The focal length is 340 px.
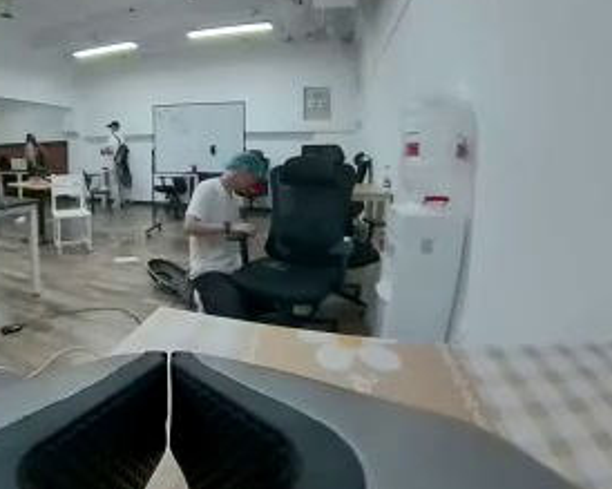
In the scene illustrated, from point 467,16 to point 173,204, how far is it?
486.3 centimetres

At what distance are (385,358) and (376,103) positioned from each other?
12.317ft

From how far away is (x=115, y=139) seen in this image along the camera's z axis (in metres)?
4.15

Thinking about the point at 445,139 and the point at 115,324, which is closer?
the point at 445,139

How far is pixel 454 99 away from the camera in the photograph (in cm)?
140.5

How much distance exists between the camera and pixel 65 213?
296.8 centimetres

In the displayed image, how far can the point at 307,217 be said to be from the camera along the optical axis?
2.06 meters

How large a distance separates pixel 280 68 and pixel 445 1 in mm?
4070

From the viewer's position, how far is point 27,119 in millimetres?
3476

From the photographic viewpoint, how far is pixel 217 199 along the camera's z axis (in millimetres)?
1898

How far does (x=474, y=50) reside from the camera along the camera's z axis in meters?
1.26

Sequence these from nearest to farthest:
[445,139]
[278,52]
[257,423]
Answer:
[257,423] → [445,139] → [278,52]

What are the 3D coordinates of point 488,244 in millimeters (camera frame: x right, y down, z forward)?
(672, 15, 1281)

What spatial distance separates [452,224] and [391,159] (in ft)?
5.99

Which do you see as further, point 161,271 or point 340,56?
point 340,56

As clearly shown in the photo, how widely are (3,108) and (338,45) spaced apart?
541.6 cm

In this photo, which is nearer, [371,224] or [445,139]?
[445,139]

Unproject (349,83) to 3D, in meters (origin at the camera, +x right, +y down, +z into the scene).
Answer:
(0.816, -2.528, 5.242)

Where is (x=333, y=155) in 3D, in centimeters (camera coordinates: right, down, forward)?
(23.3, -67.7, 262.7)

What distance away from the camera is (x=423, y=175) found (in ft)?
4.87

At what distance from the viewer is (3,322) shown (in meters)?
1.59

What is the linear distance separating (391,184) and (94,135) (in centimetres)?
421.2

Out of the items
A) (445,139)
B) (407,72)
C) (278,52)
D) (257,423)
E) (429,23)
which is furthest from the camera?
(278,52)
